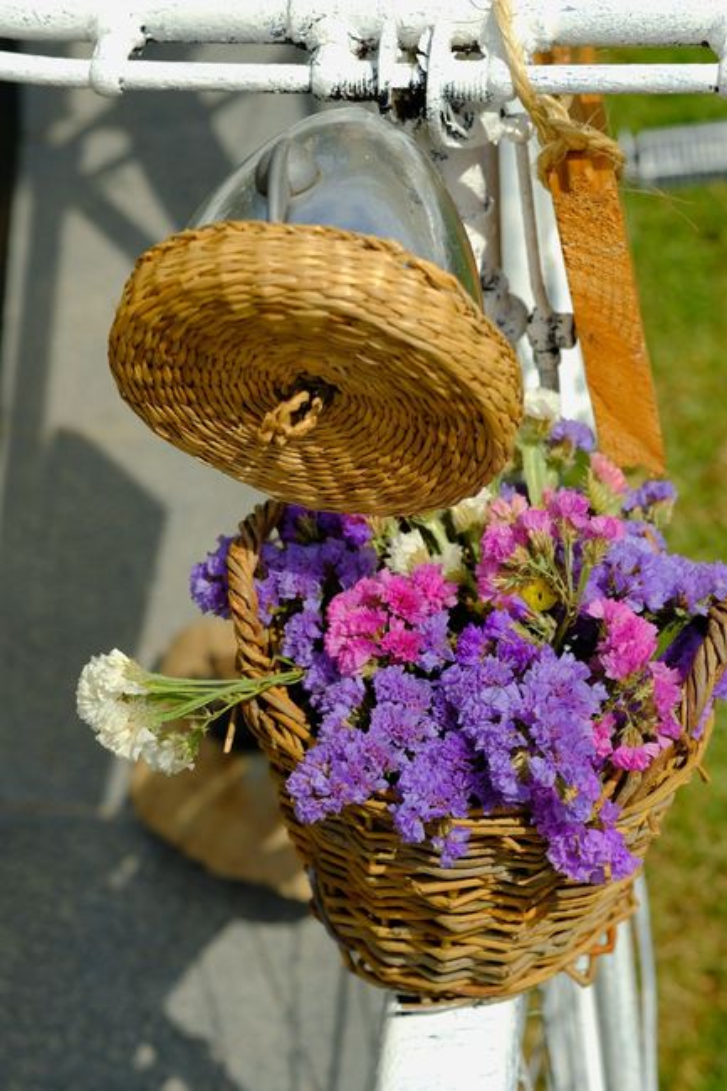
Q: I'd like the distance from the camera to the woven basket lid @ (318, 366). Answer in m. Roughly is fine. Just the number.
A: 1.10
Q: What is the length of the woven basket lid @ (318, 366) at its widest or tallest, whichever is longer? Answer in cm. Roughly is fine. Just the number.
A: 19
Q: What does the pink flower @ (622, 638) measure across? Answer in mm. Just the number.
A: 39
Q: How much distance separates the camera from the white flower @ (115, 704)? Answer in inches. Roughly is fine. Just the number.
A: 48
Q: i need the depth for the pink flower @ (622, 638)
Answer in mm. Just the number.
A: 1190
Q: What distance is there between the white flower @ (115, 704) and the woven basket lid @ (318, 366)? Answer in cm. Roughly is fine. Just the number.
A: 24
